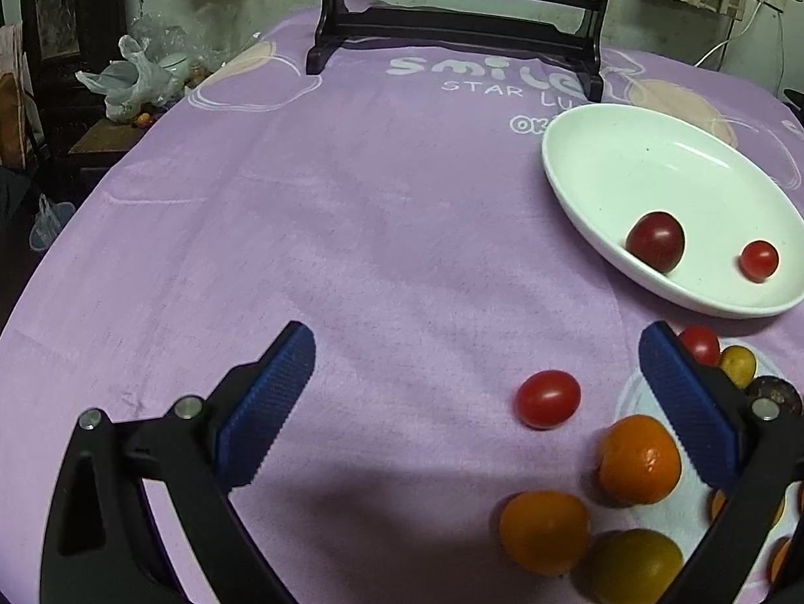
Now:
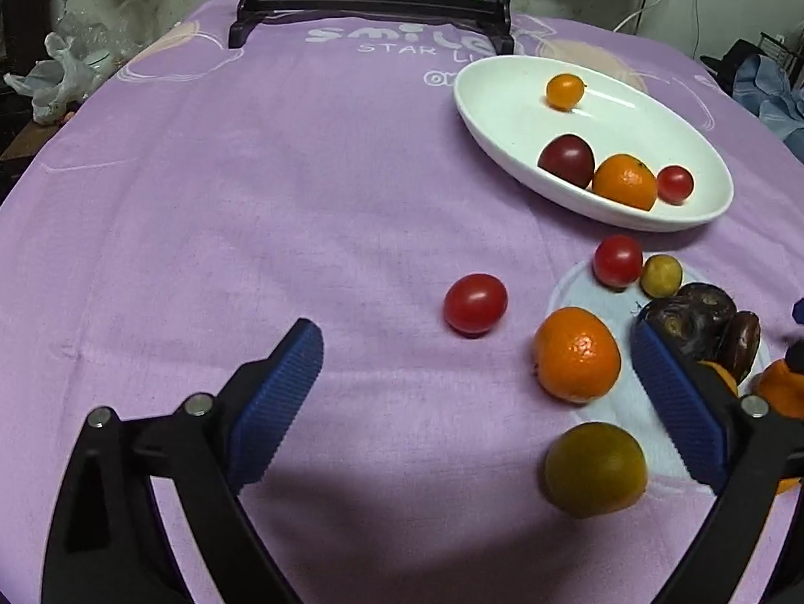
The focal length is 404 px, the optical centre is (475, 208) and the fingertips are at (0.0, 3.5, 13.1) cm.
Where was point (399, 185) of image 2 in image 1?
[481, 255]
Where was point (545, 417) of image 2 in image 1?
[599, 512]
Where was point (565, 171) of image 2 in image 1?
[653, 254]
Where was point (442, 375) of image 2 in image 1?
[506, 469]
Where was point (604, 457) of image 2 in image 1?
[646, 562]
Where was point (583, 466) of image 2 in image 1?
[626, 569]
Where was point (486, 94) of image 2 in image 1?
[575, 153]
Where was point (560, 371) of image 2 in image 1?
[622, 478]
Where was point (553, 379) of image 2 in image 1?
[614, 484]
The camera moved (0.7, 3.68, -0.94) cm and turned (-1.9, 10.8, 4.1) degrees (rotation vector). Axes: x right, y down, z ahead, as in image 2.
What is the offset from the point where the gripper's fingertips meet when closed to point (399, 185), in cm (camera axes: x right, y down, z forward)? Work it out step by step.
Match in image 1: (481, 255)
Lens distortion: small
With the camera's turn undone = (481, 255) rotated by (1.9, -10.8, -4.1) degrees = (407, 244)
Shift in y = 244 - 185 = 59 px
Pixels from centre = 244 - 208 = 36 px
Depth = (focal length × move down - pixels from centre × move ahead) / shift = (404 × 3.68 - 36 × (-0.94)) / 59 = (1486.72 - (-33.84)) / 59 = 1520.56 / 59 = 25.8 cm
Right of the camera = (x - centre x) × depth / focal length = (399 - 475) × 25.8 / 404 = -4.9 cm
Down from the camera = (y - centre y) × depth / focal length = (185 - 208) × 25.8 / 404 = -1.5 cm
Offset = (right, down, depth) - fingertips = (-4.9, -1.5, 25.8) - (0.0, 3.5, 13.1) = (-4.9, -5.0, 12.7) cm
Between the fingers? no
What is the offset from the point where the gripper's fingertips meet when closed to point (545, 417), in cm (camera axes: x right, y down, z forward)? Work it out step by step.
Match in image 1: (599, 512)
Lens distortion: too large to triangulate
Depth by eye ≈ 15.9 cm
Right of the camera ≈ 3.1 cm
Down from the camera ≈ 9.2 cm
Offset = (right, down, depth) - fingertips = (3.1, 9.2, 15.9) - (0.0, 3.5, 13.1) = (3.1, 5.7, 2.8) cm
Between the fingers? no
